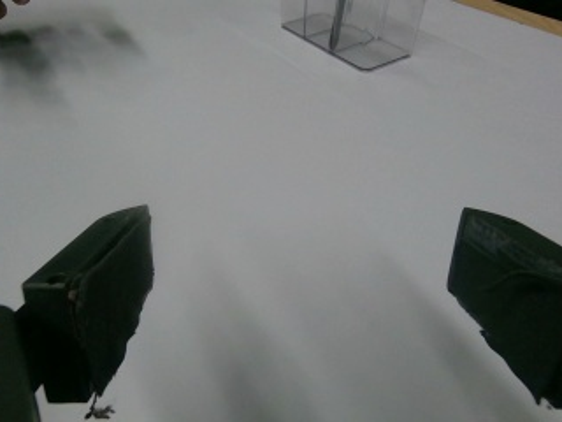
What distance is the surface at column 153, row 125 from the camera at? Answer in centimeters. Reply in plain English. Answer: The distance from the camera to the surface at column 153, row 125 is 27.1 cm.
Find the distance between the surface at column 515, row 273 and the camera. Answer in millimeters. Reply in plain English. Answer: Measured from the camera, the surface at column 515, row 273 is 76 mm away.
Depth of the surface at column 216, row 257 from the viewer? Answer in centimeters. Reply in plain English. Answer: From the viewpoint of this photo, the surface at column 216, row 257 is 19.2 cm away.
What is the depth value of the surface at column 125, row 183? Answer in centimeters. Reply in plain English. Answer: The surface at column 125, row 183 appears at a camera distance of 23.0 cm.
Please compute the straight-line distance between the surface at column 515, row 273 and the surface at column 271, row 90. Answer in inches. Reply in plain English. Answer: Measured point to point, the surface at column 515, row 273 and the surface at column 271, row 90 are 10.1 in apart.
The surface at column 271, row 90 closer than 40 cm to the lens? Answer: yep
